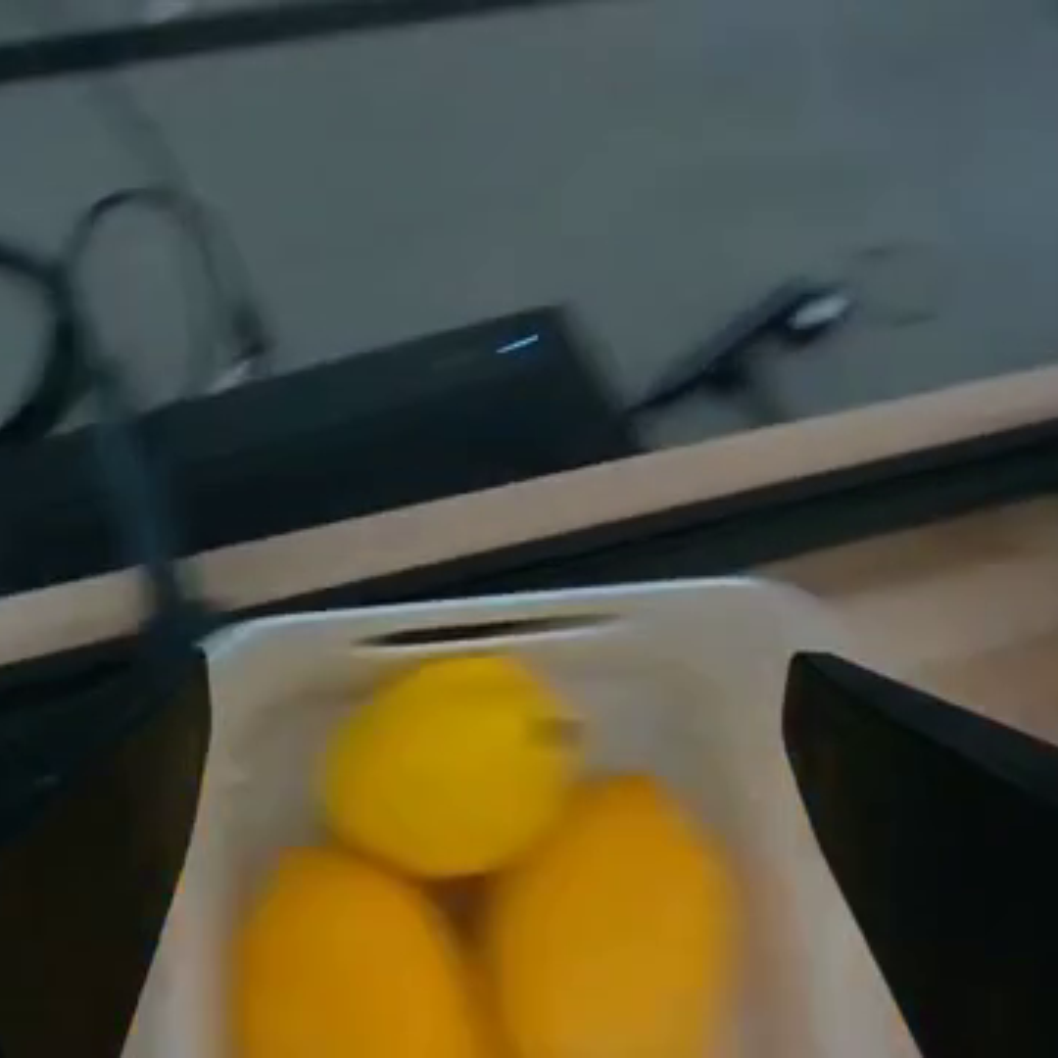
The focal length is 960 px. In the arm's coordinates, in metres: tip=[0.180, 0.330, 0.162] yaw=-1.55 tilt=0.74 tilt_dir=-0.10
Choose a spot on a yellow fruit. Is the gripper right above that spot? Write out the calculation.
Yellow fruit: pixel (451, 765)
Going straight down, the gripper lands at: (428, 803)
Error right in the picture ≈ 0.004 m
Error up in the picture ≈ 0.007 m
Picture right, in the arm's axes = (cos(yaw), sin(yaw)) = (cos(-1.55), sin(-1.55)) = (0.021, -1.000)
Picture up, in the arm's axes = (-sin(yaw), cos(yaw)) = (1.000, 0.021)
Move = error right × picture right + error up × picture up = 0.004 × (0.021, -1.000) + 0.007 × (1.000, 0.021) = (0.007, -0.004) m
Goal = tip + move = (0.180, 0.330) + (0.007, -0.004) = (0.187, 0.326) m
Distance to move = √(0.007² + (-0.004)²) = 0.008 m
Lined up (within 0.02 m)? 0.008 < 0.02, so yes
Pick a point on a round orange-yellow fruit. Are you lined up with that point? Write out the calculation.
Round orange-yellow fruit: pixel (351, 974)
Going straight down, the gripper lands at: (428, 803)
Error right in the picture ≈ -0.016 m
Error up in the picture ≈ -0.034 m
Picture right, in the arm's axes = (cos(yaw), sin(yaw)) = (cos(-1.55), sin(-1.55)) = (0.021, -1.000)
Picture up, in the arm's axes = (-sin(yaw), cos(yaw)) = (1.000, 0.021)
Move = error right × picture right + error up × picture up = -0.016 × (0.021, -1.000) + (-0.034) × (1.000, 0.021) = (-0.034, 0.015) m
Goal = tip + move = (0.180, 0.330) + (-0.034, 0.015) = (0.146, 0.345) m
Distance to move = √((-0.034)² + 0.015²) = 0.037 m
Lined up (within 0.02 m)? 0.037 ≥ 0.02, so no
